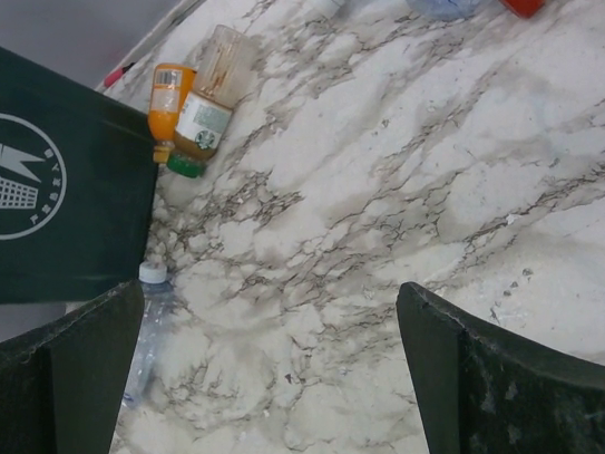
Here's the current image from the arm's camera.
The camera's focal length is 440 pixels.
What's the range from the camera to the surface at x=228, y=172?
Depth: 19.9 inches.

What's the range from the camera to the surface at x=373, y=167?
Depth: 14.9 inches.

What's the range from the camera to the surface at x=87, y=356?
Depth: 4.2 inches.

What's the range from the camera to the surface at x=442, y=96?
Depth: 13.7 inches.

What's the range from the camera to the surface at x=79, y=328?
Depth: 4.1 inches.

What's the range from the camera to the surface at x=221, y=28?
Depth: 18.6 inches.

